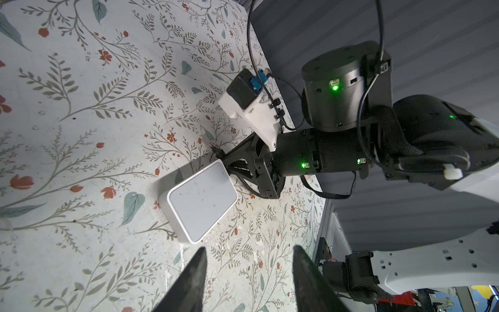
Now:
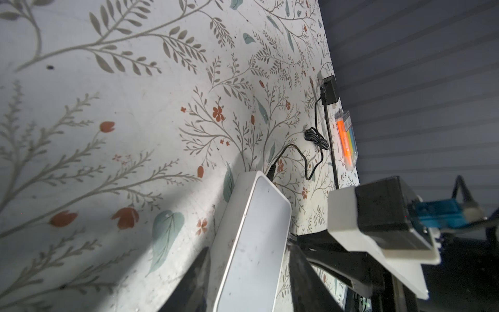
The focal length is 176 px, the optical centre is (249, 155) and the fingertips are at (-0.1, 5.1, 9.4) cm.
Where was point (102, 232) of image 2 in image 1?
[95, 198]
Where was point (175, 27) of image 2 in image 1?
[141, 91]
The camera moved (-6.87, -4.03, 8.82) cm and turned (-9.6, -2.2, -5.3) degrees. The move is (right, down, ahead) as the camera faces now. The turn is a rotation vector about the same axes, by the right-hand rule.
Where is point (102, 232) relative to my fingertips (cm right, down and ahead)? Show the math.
Same point in image 1: (95, 198)
Lens distortion: small
Without the rotation = (95, 198) rotated by (9.6, 2.2, 5.3) degrees = (108, 154)
Parallax in y = 154 - 232 = -78 px
Pixels from centre = 154 - 155 = -1 px
Depth = (focal length * move down - pixels from centre * move ahead) / parallax = (176 * (-4.03) - (-1) * 8.82) / (-78) = (-709.28 - (-8.82)) / (-78) = -700.46 / (-78) = 9.0 cm
Right of the camera ~ -7.5 cm
Down from the camera ~ 3.6 cm
Offset = (right, down, depth) - fingertips = (-7.5, 3.6, 9.0) - (-0.1, 5.1, 9.4) = (-7.4, -1.5, -0.4) cm
Between the fingers? no
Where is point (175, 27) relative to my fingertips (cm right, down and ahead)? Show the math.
Same point in image 1: (141, 91)
Lens distortion: small
Without the rotation = (141, 91) rotated by (9.6, 2.2, 5.3) degrees = (150, 47)
Parallax in x = 150 - 175 = -25 px
Pixels from centre = 150 - 249 = -99 px
Depth = (focal length * move right - pixels from centre * move ahead) / parallax = (176 * (-6.87) - (-99) * 8.82) / (-25) = (-1209.12 - (-873.18)) / (-25) = -335.94 / (-25) = 13.4 cm
Right of the camera ~ -5.7 cm
Down from the camera ~ -9.2 cm
Offset = (right, down, depth) - fingertips = (-5.7, -9.2, 13.4) - (-0.1, 5.1, 9.4) = (-5.6, -14.3, 4.0) cm
Between the fingers? no
